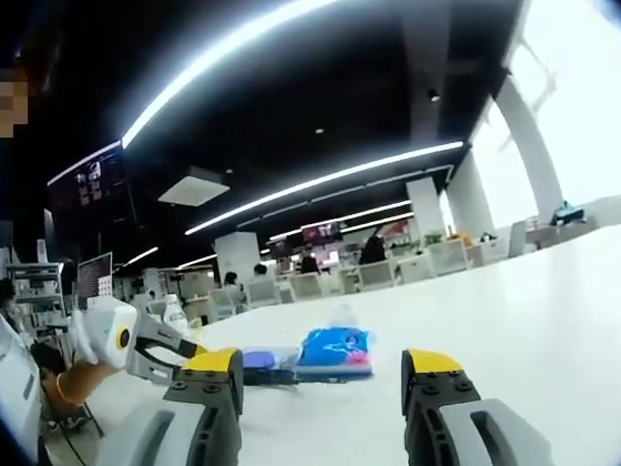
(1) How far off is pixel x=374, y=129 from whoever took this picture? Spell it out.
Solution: three hundred thirty-four centimetres
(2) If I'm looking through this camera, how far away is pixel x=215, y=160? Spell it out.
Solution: three hundred thirty-four centimetres
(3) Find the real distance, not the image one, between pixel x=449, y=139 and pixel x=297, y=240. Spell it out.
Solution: three hundred sixty-eight centimetres
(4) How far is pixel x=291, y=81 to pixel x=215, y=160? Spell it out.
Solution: one hundred seventy-five centimetres
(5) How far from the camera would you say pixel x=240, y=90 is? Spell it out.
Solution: two hundred twenty centimetres
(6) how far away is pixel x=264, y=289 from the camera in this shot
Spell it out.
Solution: three hundred seven centimetres
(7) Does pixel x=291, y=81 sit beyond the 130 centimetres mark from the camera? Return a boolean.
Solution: true
